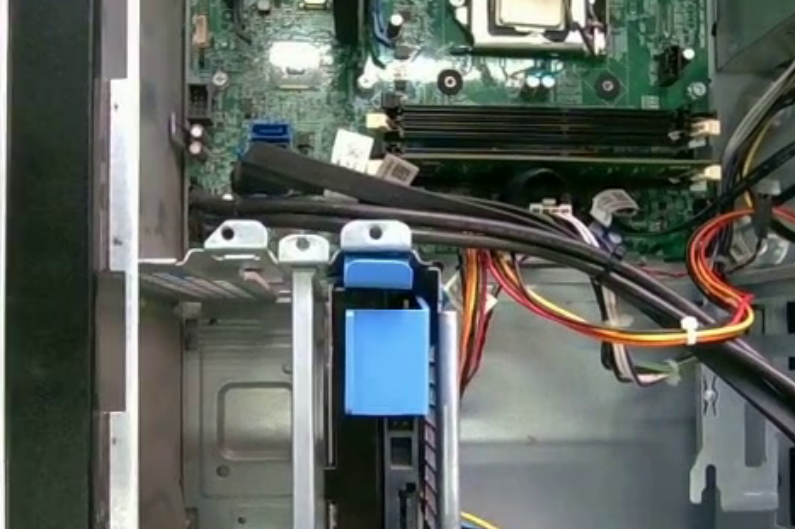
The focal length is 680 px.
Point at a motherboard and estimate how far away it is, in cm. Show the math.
Position in the image: (489, 55)
Opposite edges: (188, 73), (709, 73)
Span in pixels = 709 − 188 = 521 px
Actual span ≈ 24.6 cm
Depth = focal length × actual span / span in pixels = 680 × 24.6 / 521 = 32.1 cm
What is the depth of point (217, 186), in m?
0.305
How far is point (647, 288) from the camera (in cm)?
24.7
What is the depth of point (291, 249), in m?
0.165
